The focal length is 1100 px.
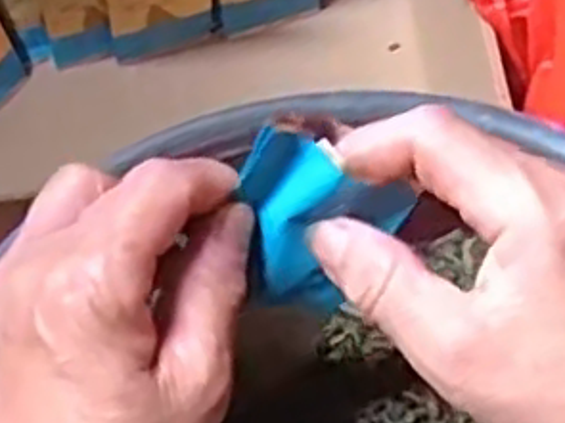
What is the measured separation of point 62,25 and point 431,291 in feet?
1.040

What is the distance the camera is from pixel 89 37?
569 millimetres

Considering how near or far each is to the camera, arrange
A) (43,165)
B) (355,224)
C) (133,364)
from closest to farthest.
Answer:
(133,364) → (355,224) → (43,165)

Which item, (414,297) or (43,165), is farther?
(43,165)

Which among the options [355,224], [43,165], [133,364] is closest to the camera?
[133,364]

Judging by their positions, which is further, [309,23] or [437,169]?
[309,23]

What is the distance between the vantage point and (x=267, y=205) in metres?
0.339

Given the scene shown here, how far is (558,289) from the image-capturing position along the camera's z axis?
0.295 meters

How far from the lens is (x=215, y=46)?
1.941 ft

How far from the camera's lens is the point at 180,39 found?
586 millimetres

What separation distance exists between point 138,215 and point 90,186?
4.4 cm

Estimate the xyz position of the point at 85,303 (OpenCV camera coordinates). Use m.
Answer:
(-0.054, 0.025, 0.297)

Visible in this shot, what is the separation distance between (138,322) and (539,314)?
10.7 cm

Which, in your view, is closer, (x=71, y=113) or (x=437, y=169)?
(x=437, y=169)

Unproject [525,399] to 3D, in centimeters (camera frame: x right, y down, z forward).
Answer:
(6.5, 5.0, 30.1)

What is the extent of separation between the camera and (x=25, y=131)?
568 millimetres

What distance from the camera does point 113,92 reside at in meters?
0.578

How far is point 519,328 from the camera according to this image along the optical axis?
0.297 m

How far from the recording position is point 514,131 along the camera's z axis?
0.450 meters

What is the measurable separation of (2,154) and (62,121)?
35 millimetres

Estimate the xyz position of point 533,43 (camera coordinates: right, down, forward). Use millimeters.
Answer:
(109, -73, 487)

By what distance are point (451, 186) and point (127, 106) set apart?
11.76 inches

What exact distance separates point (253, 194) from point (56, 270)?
6.7 cm
